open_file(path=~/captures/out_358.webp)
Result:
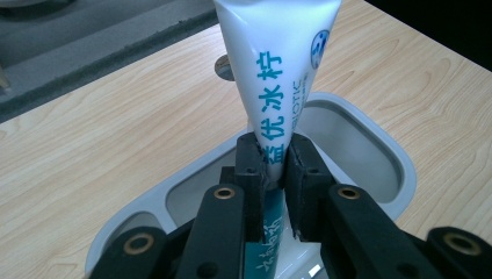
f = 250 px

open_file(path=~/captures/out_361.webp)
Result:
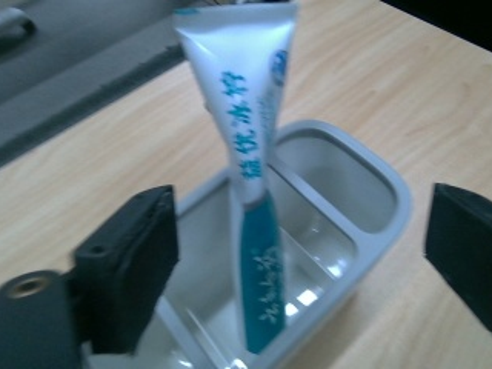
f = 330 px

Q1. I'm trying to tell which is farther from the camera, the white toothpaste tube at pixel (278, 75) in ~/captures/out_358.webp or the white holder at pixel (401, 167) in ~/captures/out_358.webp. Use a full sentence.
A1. For the white toothpaste tube at pixel (278, 75) in ~/captures/out_358.webp versus the white holder at pixel (401, 167) in ~/captures/out_358.webp, the deeper object is the white holder.

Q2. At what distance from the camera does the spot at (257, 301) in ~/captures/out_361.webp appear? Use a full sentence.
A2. The camera is separated from the spot at (257, 301) in ~/captures/out_361.webp by 16.1 cm.

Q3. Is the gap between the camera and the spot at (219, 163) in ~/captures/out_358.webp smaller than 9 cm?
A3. no

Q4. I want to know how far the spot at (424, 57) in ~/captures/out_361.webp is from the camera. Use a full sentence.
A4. The spot at (424, 57) in ~/captures/out_361.webp is at a depth of 35.1 cm.

